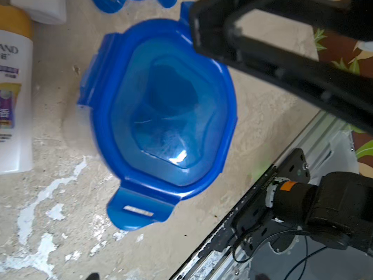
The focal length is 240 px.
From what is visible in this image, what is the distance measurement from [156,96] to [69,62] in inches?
6.05

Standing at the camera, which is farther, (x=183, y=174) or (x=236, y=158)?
(x=236, y=158)

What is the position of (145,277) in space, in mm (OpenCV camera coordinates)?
(-50, 154, 273)

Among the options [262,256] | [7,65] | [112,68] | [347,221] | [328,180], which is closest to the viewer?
[112,68]

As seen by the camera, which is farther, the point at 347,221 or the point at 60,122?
the point at 347,221

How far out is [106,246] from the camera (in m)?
0.245

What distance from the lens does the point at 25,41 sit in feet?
0.613

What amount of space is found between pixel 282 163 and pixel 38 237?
37.8 centimetres

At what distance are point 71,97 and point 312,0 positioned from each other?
202mm

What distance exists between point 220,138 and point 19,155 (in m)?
0.159

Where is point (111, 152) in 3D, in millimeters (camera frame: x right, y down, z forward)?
(-32, 5, 100)

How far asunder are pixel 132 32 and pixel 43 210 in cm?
18.4

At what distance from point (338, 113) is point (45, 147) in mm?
224

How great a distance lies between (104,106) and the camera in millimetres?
98

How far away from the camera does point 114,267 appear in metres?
0.251

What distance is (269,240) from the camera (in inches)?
15.67

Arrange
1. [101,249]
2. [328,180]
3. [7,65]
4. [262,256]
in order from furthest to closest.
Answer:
1. [262,256]
2. [328,180]
3. [101,249]
4. [7,65]

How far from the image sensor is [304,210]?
0.338m

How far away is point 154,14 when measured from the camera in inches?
10.88

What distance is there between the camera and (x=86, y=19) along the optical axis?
233 millimetres

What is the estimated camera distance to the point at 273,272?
412mm

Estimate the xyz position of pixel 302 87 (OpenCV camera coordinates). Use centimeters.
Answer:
(3.7, -1.6, 7.9)

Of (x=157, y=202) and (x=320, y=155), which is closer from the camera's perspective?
(x=157, y=202)
